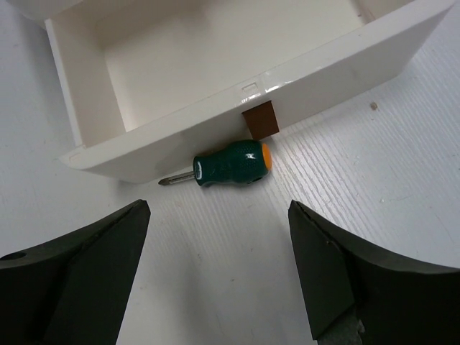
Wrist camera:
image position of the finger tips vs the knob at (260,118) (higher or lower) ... lower
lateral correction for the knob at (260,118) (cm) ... right: 2.6
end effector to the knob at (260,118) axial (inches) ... 2.6
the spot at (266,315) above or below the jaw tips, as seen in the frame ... below
